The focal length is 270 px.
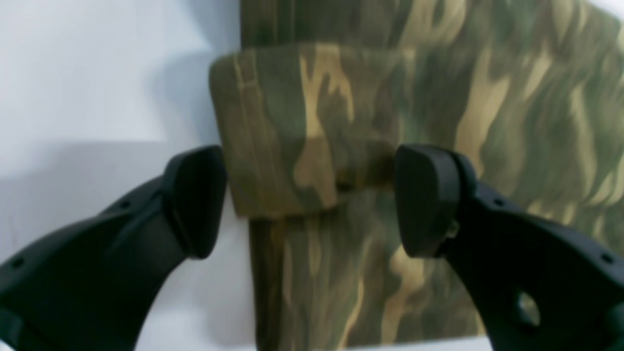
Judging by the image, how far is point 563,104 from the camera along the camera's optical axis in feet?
0.409

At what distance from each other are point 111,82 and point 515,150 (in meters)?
0.186

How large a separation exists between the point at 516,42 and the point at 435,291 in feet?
0.395

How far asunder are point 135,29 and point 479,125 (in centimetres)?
15.9

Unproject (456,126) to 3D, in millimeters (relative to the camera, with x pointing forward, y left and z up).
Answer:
(119, -62, 24)

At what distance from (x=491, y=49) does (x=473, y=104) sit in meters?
0.026

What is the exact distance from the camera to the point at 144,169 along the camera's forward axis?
0.121 meters

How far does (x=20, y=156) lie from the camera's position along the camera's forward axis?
0.375ft

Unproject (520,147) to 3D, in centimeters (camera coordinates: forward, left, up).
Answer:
(12.3, -9.5, 1.4)

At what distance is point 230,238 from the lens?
128 mm

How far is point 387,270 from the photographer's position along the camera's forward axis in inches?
4.67

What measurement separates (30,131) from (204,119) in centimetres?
7.4

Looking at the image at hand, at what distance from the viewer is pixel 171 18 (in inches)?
4.57

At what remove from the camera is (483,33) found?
0.385 ft

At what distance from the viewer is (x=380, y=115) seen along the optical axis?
0.362ft

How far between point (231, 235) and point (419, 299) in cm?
9.3

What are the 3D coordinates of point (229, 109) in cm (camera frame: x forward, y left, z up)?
(9.8, 3.2, 2.5)

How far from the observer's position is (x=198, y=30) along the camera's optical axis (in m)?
0.118
